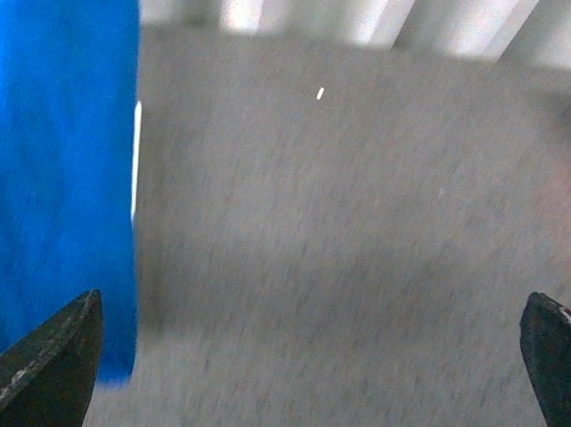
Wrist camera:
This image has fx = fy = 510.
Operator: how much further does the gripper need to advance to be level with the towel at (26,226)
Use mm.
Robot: Roughly 137 mm
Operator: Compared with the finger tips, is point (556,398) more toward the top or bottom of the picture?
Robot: Bottom
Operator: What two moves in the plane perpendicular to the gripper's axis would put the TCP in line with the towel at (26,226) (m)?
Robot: Left 0.126 m and down 0.067 m
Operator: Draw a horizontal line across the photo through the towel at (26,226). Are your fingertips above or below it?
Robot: Below
